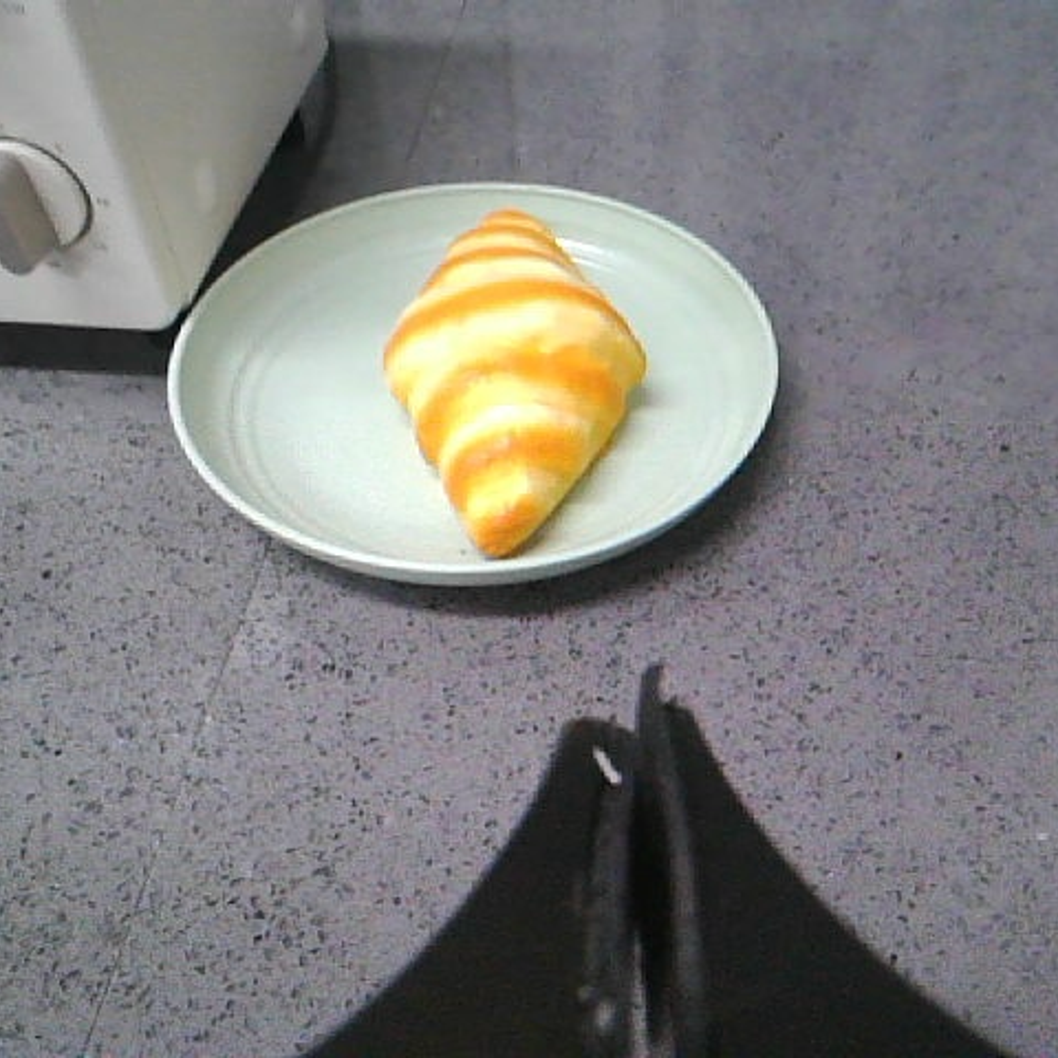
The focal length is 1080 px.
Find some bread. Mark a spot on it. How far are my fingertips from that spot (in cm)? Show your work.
Where the fingertips would meet: at (638, 801), depth ≈ 11.7 cm
Bread: at (512, 362), depth ≈ 32.6 cm
Forward = object depth - fingertip depth = 32.6 - 11.7 = 20.9 cm
Right of the fingertips ≈ -3.2 cm
Down from the fingertips ≈ -7.4 cm
Total distance = √(forward² + right² + down²) = √(20.9² + (-3.2)² + (-7.4)²) = 22.4 cm
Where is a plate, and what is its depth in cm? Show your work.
Location: (292, 424)
Edge pixels: (168, 384), (774, 384)
Span in the image = 774 - 168 = 606 px
Real span ≈ 19.0 cm
Depth = focal length · real span / span in the image = 1080 · 19.0 / 606 = 33.9 cm
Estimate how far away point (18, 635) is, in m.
0.309
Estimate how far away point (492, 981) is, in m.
0.069
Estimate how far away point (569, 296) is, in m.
0.337
